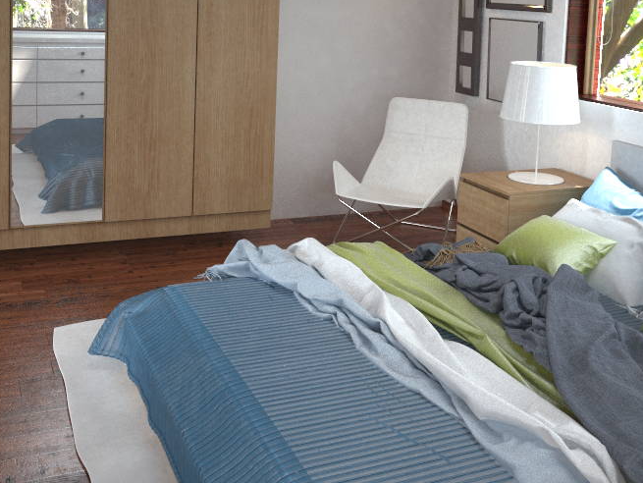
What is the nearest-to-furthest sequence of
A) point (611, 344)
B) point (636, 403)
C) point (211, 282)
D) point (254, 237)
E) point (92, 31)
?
1. point (636, 403)
2. point (611, 344)
3. point (211, 282)
4. point (92, 31)
5. point (254, 237)

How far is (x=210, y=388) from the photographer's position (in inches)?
103

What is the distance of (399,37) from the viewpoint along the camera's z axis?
5.37 meters

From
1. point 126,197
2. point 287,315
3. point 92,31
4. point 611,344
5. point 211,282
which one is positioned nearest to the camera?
point 611,344

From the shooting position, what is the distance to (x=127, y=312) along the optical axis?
328 centimetres

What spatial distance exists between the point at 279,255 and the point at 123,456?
3.14 feet

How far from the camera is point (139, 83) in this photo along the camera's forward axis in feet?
14.0

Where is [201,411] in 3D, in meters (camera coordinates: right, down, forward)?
(-0.33, 0.46, 2.54)

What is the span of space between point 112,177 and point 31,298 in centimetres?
70

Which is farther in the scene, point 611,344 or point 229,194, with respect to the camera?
point 229,194

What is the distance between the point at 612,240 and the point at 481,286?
70cm

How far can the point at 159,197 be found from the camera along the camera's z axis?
4.46m

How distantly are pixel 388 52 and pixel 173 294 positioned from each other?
8.85 feet

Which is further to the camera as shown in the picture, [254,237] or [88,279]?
[254,237]

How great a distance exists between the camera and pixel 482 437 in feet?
7.42

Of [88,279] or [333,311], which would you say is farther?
[88,279]

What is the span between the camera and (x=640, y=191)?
4028mm

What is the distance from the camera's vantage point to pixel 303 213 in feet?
17.9

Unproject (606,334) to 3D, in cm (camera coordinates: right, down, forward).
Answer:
(83, 27, 255)

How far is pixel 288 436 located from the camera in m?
2.30

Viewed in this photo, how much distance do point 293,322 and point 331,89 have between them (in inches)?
102

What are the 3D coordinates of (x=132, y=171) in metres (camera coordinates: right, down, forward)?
(-0.95, -0.35, 4.37)

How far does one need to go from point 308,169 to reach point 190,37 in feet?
4.54
